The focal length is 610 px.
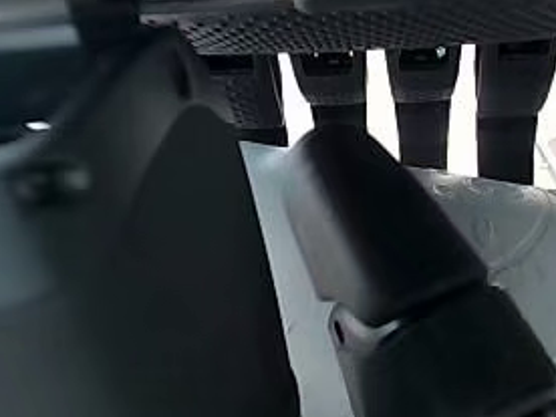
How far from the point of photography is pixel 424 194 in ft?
0.276

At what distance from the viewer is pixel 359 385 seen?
0.076 meters

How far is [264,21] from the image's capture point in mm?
74

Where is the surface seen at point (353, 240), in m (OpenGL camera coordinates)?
(0.010, -0.004, -0.079)

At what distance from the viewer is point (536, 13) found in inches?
2.68

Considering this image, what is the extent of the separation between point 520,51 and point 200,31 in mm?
64

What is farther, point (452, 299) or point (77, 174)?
point (452, 299)

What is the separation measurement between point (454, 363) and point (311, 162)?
3.6 centimetres

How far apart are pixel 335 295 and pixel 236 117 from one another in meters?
0.057

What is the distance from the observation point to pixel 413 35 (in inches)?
3.01

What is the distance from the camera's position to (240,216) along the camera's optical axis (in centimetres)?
6.5

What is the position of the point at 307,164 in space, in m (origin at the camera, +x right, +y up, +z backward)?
(0.004, 0.007, -0.091)

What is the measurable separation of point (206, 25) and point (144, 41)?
0.023 metres

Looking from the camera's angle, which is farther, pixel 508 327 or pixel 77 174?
pixel 508 327

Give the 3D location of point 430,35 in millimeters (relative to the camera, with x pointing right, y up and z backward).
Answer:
(20, 23, -76)

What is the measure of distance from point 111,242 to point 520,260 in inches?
2.75

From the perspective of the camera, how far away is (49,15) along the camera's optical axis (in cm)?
5.0

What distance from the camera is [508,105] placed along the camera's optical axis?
0.405 feet

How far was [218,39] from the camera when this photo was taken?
8.0 cm

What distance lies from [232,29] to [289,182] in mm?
25

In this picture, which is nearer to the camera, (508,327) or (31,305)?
(31,305)
